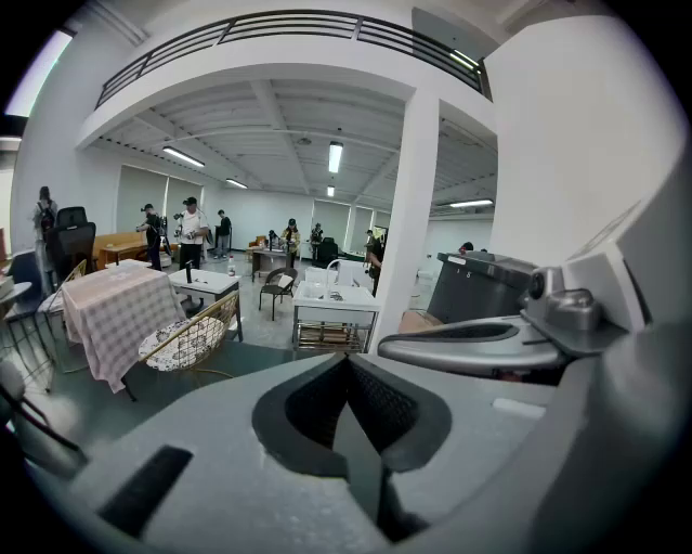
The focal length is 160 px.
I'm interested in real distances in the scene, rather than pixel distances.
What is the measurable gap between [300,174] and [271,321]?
382.3cm

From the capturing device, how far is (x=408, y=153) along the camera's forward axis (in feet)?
3.372

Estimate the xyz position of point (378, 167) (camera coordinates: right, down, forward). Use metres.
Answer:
(0.722, -2.436, 3.189)

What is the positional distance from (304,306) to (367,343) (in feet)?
2.269

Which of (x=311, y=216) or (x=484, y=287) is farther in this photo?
(x=311, y=216)

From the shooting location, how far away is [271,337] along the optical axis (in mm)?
1886

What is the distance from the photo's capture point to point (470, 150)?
1643 millimetres

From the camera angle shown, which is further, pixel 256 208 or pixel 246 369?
pixel 256 208

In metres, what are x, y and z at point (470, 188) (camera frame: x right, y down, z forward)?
(2.734, -1.943, 2.796)

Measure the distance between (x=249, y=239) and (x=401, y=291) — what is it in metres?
5.680

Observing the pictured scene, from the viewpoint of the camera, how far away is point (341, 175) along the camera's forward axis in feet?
13.165

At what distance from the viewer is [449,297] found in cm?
83.2

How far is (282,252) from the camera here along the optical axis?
353.4 cm

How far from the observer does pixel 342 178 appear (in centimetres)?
425.6

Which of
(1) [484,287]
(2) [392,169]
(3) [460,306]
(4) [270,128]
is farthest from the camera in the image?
(2) [392,169]

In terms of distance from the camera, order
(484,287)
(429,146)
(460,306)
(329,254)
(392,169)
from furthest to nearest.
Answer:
1. (329,254)
2. (392,169)
3. (429,146)
4. (460,306)
5. (484,287)

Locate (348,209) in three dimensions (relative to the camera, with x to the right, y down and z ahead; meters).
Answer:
(0.069, -2.168, 5.027)

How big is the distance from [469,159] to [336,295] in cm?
292.7

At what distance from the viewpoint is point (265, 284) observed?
2.424 m

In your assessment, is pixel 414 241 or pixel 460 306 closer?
pixel 460 306

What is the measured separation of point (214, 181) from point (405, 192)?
6.684 m

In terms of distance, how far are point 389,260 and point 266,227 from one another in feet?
16.883

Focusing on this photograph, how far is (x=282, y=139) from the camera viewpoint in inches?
83.21
